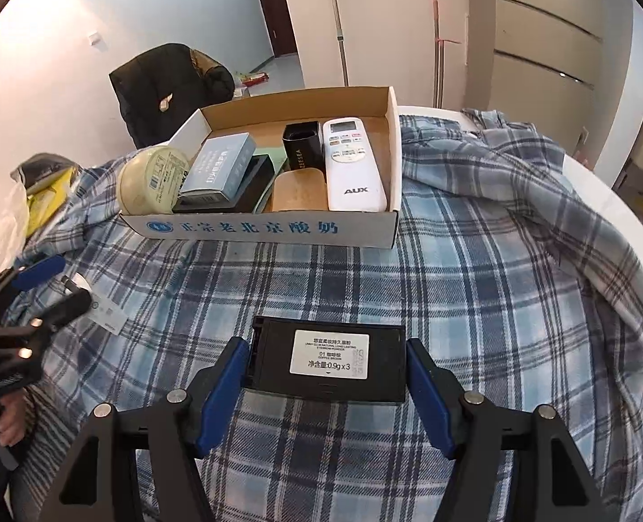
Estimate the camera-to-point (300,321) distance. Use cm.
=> 11.6cm
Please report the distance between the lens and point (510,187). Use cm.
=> 16.5cm
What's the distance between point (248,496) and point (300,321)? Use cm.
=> 10.9cm
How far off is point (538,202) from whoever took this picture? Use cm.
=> 15.0cm
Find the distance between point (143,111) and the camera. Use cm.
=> 106.8cm
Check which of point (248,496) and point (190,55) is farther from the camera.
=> Point (190,55)
